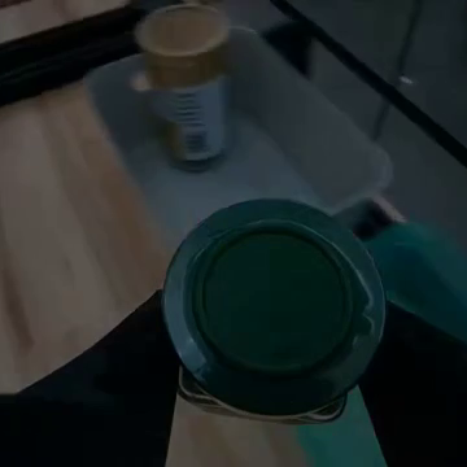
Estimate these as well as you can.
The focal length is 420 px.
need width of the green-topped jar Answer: Probably around 4.3 centimetres.
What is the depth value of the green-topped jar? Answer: Close to 8.3 centimetres.
